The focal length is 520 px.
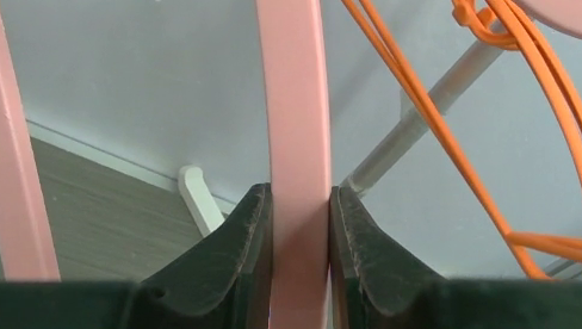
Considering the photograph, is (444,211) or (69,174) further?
(444,211)

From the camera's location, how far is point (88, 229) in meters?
0.600

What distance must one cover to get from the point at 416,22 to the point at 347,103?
129 mm

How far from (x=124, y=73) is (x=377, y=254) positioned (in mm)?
561

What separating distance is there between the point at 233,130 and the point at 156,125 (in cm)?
9.6

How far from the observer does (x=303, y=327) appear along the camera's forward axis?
5.45 inches

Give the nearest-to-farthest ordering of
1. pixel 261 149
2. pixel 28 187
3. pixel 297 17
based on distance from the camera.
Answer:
1. pixel 297 17
2. pixel 28 187
3. pixel 261 149

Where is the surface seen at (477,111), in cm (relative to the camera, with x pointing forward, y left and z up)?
(60.4, -22.3, 6.4)

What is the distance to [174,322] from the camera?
0.044 m

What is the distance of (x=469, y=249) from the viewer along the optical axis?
79.8 centimetres

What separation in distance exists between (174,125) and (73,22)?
0.169 meters

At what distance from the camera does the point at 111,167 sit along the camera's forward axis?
66.6 centimetres

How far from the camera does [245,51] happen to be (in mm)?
572

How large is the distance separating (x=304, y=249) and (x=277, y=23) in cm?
5.7

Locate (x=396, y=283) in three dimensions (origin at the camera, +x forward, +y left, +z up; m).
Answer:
(0.078, -0.016, -0.018)

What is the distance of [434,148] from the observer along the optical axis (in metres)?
0.650

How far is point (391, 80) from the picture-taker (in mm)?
589

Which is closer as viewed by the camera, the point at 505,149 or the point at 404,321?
the point at 404,321

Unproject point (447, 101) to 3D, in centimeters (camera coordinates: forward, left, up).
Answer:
(39.1, -12.1, 4.8)

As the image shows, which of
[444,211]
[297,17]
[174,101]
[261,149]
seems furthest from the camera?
[444,211]

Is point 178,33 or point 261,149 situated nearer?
point 178,33

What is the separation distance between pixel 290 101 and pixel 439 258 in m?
0.749

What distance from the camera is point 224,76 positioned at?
0.597m
